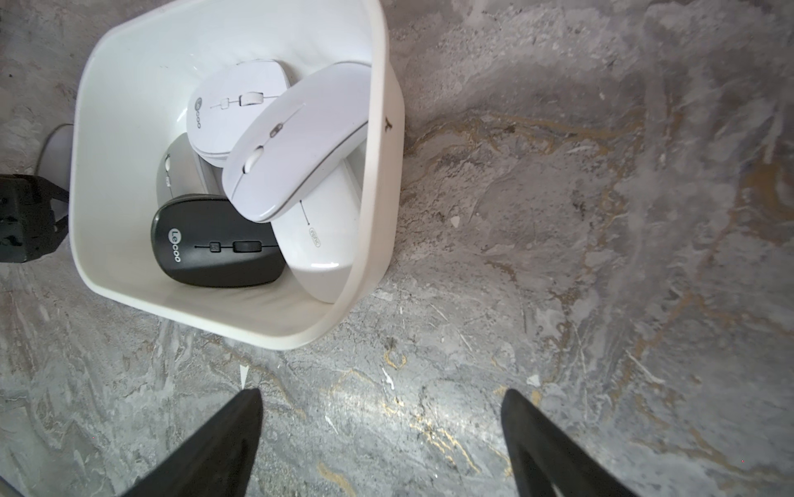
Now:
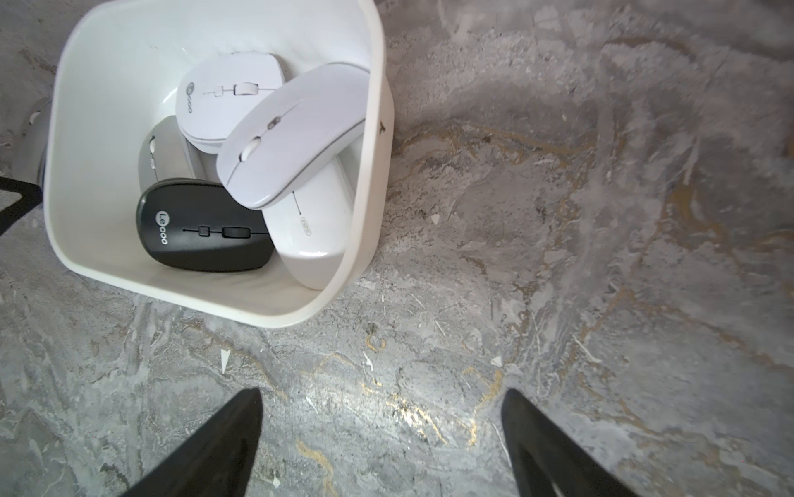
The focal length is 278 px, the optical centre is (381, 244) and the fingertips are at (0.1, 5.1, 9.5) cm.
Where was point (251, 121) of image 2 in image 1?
[254, 131]
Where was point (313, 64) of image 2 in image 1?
[317, 66]
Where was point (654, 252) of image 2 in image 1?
[727, 248]
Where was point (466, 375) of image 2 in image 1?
[498, 396]
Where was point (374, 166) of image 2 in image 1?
[380, 168]
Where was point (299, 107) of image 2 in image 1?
[301, 112]
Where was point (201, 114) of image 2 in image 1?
[208, 128]
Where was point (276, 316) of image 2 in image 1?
[285, 336]
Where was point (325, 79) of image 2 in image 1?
[328, 80]
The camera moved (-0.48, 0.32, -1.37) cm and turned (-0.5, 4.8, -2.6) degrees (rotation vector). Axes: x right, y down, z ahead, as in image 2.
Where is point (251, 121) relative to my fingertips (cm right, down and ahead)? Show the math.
In image 1: (254, 131)
Lens distortion: small
Without the rotation = (254, 131) rotated by (0.5, -4.8, 2.6) degrees = (230, 117)
Shift in x = 230 - 251 = -21 px
Pixels from centre = 230 - 381 = -151 px
Depth = (focal length * move right - pixels from centre * move ahead) / shift = (278 * (-0.48) - (-151) * (-1.37)) / (-21) = (-133.44 - 206.87) / (-21) = -340.31 / (-21) = 16.2 cm
Right of the camera ≈ -7.5 cm
Down from the camera ≈ -6.7 cm
Offset = (right, down, depth) - fingertips = (-7.5, -6.7, 16.2) - (0.1, 5.1, 9.5) = (-7.6, -11.8, 6.7) cm
Between the fingers? no
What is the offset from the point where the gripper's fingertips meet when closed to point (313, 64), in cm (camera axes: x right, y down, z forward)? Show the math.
In image 1: (317, 66)
Lens distortion: small
Without the rotation = (317, 66) rotated by (0.5, -4.8, 2.6) degrees = (300, 55)
Shift in x = 300 - 313 = -13 px
Pixels from centre = 300 - 381 = -81 px
Depth = (focal length * move right - pixels from centre * move ahead) / shift = (278 * (-0.48) - (-81) * (-1.37)) / (-13) = (-133.44 - 110.97) / (-13) = -244.41 / (-13) = 18.8 cm
Right of the camera ≈ -4.6 cm
Down from the camera ≈ -11.4 cm
Offset = (right, down, depth) - fingertips = (-4.6, -11.4, 18.8) - (0.1, 5.1, 9.5) = (-4.7, -16.5, 9.3) cm
Between the fingers? no
